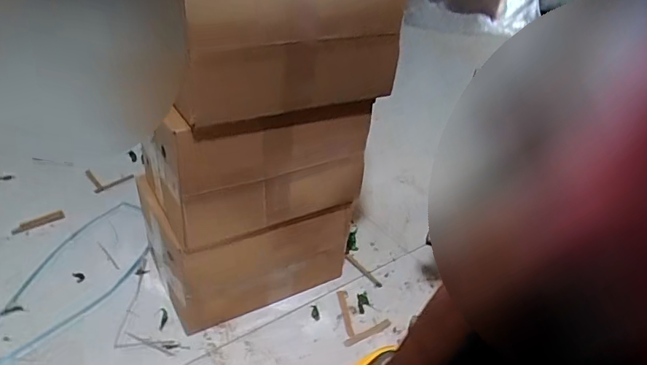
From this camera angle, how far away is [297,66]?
2.072 ft

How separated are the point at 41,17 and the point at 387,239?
771 mm

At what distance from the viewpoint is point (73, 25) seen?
0.727m

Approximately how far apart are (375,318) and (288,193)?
0.303 meters

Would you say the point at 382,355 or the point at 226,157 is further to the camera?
the point at 382,355

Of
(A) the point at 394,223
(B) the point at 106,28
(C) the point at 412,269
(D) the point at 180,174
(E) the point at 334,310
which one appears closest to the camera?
(D) the point at 180,174

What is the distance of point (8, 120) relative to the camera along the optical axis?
50.80 inches

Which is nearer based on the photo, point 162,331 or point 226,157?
point 226,157

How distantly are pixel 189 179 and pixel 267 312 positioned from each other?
346 millimetres

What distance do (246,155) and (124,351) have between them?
1.252 feet

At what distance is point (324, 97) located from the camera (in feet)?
2.437

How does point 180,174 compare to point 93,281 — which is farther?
point 93,281

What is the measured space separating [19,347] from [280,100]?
561 mm

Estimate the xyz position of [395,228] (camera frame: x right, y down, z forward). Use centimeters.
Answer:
(16.6, 10.6, 110.1)

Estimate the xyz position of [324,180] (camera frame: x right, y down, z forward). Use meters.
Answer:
(0.002, -0.003, 0.757)

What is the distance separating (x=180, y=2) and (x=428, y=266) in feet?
2.411

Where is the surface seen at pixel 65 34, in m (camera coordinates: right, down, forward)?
(-0.420, -0.241, 0.776)

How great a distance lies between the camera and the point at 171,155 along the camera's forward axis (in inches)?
23.35

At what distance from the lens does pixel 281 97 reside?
2.226 ft

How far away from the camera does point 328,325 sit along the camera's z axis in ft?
2.732

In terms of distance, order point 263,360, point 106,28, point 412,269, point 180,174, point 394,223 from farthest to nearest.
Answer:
point 394,223, point 412,269, point 263,360, point 106,28, point 180,174

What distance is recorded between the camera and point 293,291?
87.3 cm

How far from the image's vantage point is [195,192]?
2.027 feet
